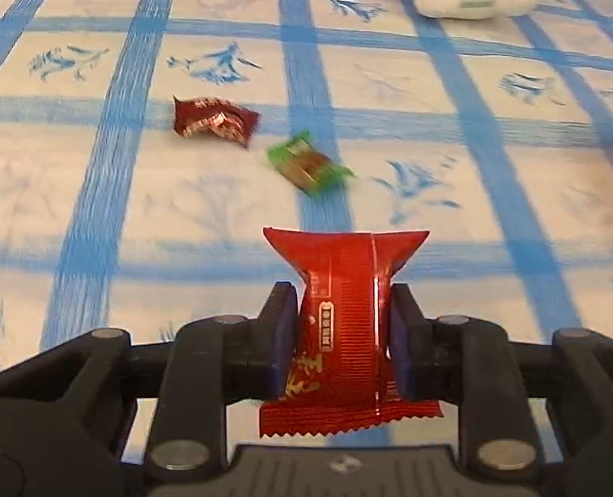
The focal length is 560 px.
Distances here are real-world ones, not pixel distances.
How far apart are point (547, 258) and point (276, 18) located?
11.45 inches

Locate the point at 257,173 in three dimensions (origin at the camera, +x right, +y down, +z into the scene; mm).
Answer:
(-28, -43, 319)

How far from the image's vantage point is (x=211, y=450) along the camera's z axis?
6.7 centimetres

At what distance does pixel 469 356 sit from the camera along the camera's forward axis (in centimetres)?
9.2

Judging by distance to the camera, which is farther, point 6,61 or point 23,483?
point 6,61

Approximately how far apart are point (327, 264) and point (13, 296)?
174mm

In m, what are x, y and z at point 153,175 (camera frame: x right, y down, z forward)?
(-0.087, -0.039, 0.307)

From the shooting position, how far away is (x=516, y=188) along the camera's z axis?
0.338m

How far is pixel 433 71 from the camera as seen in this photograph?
0.410 meters

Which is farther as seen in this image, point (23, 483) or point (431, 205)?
point (431, 205)

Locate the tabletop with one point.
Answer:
(75, 151)

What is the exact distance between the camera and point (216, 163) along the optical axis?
0.319 metres

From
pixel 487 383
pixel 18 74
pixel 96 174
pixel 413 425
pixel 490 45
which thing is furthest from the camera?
pixel 490 45

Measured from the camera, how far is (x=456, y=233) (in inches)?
12.13

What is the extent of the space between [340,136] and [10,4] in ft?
1.051

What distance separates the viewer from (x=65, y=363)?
3.62 inches

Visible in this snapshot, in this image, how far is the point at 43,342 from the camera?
233 mm

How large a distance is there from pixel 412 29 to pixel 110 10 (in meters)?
0.261
